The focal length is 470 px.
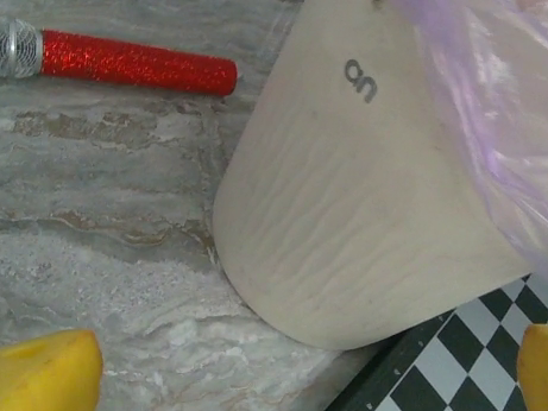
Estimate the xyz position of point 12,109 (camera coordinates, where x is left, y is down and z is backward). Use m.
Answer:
(0.220, -0.081, -0.399)

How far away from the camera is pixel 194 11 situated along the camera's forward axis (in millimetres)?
581

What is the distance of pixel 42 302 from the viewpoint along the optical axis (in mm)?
329

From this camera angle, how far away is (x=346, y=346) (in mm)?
389

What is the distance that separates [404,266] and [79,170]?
278 millimetres

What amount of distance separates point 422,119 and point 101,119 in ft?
1.07

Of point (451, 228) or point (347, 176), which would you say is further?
point (347, 176)

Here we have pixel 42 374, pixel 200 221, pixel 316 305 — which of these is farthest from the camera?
pixel 200 221

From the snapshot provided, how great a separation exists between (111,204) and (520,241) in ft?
1.01

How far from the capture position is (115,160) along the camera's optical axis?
414mm

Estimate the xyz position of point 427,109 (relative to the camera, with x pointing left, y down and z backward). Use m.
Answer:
(-0.065, -0.041, -0.193)

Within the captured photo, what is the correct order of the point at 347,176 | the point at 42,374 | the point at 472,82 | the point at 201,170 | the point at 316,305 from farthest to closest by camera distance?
the point at 201,170, the point at 316,305, the point at 347,176, the point at 472,82, the point at 42,374

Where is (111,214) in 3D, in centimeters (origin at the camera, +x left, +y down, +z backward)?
(13.1, 0.7, -38.5)

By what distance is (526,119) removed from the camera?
0.547ft

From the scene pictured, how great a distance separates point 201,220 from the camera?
1.371ft

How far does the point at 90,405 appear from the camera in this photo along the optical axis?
96mm

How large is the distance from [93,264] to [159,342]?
0.08 metres

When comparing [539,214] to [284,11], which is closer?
[539,214]

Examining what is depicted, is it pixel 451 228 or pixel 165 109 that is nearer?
pixel 451 228

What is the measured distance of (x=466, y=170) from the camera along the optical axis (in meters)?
0.19

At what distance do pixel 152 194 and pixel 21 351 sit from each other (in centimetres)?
33.4

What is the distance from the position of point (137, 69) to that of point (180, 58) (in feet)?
0.15

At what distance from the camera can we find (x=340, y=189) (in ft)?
0.84
